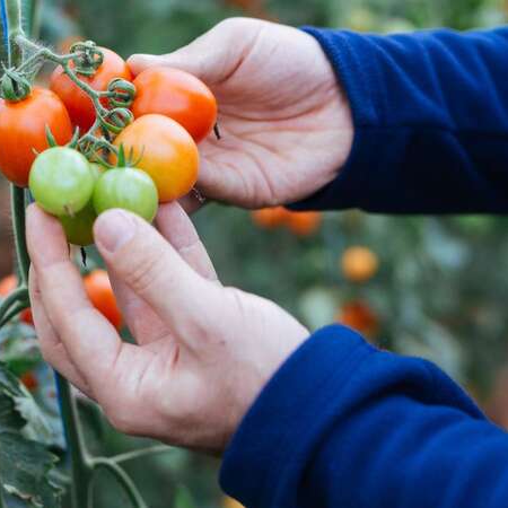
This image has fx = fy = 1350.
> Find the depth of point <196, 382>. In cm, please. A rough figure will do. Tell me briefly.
The distance between the lens and point <196, 382> is 66 cm.
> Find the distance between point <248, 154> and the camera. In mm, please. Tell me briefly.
Point <248, 154> is at a depth of 953 mm.
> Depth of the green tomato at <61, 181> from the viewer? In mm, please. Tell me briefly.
The depth of the green tomato at <61, 181> is 656 mm.
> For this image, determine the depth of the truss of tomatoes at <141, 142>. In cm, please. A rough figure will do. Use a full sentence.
The range from the camera to the truss of tomatoes at <141, 142> is 68 cm.
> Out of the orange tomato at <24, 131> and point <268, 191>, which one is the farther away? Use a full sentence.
Checking the orange tomato at <24, 131> against point <268, 191>, the farther from the camera turns out to be point <268, 191>.
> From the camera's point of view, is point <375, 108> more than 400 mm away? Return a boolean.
true
